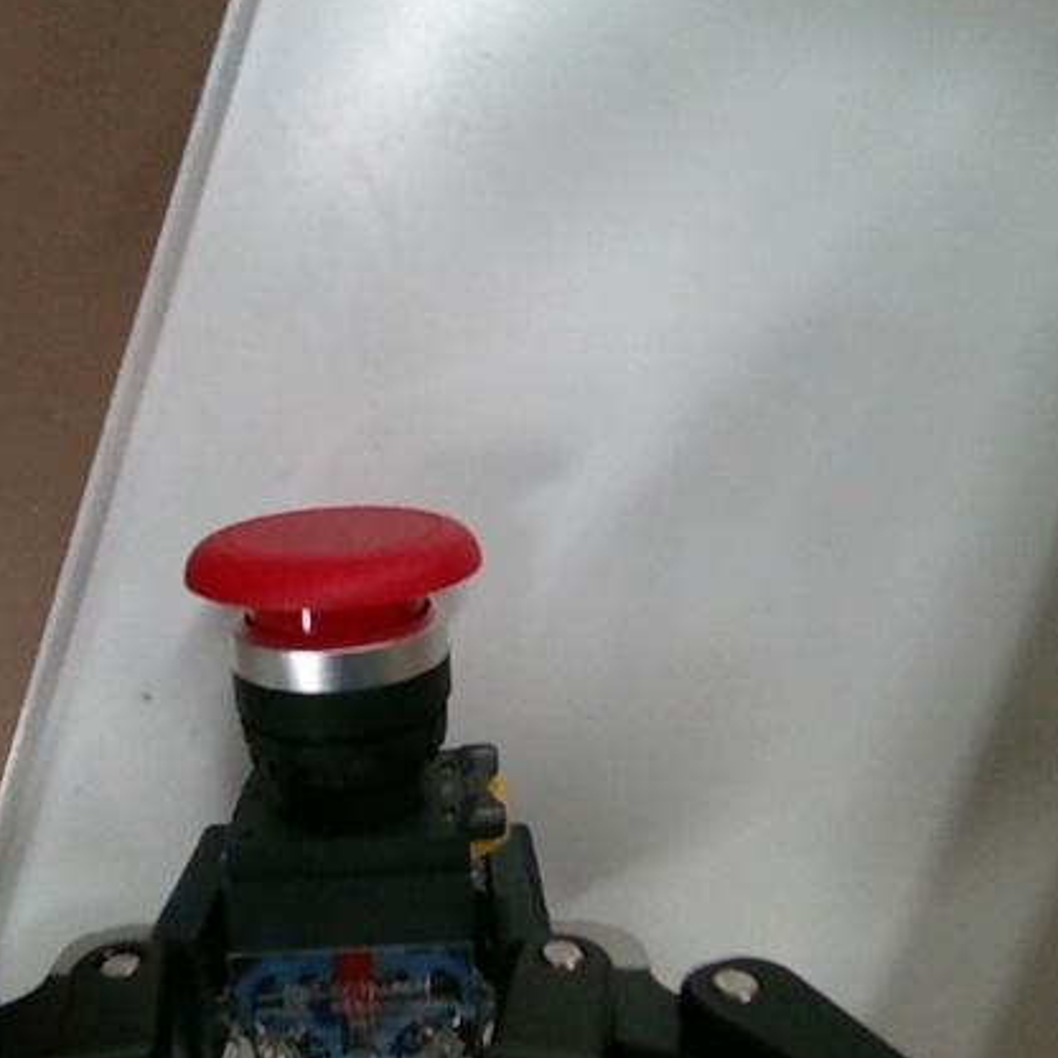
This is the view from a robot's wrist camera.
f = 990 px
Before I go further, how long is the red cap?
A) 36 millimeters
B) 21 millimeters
A) 36 millimeters
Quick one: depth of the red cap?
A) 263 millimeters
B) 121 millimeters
B) 121 millimeters
